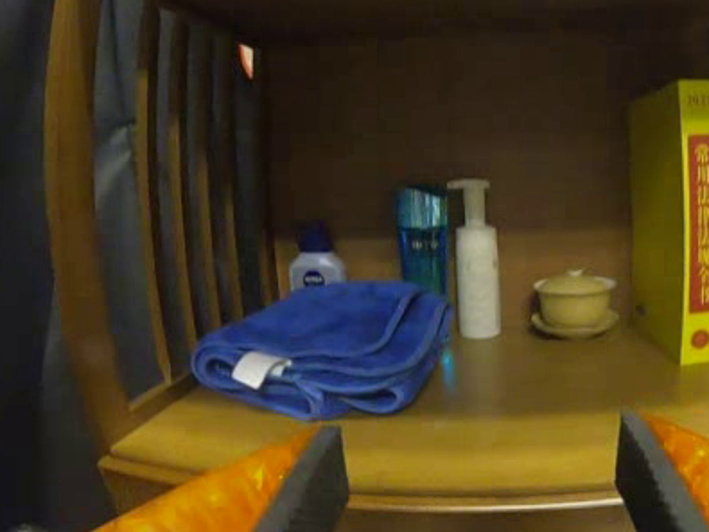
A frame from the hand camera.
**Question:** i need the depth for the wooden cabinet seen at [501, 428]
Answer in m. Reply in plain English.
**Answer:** The wooden cabinet seen at [501, 428] lies at roughly 0.391 m from the camera.

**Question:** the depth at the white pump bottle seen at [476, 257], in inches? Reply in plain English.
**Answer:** From where the picture was taken, the white pump bottle seen at [476, 257] is about 23.8 in away.

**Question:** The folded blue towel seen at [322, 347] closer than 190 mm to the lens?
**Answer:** no

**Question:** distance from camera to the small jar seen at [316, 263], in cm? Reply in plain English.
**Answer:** The estimated depth of the small jar seen at [316, 263] from the camera is 65.4 cm.

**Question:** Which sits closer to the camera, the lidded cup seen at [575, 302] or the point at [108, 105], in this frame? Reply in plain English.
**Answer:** In the comparison between the lidded cup seen at [575, 302] and the point at [108, 105], the closer to the camera is the lidded cup seen at [575, 302].

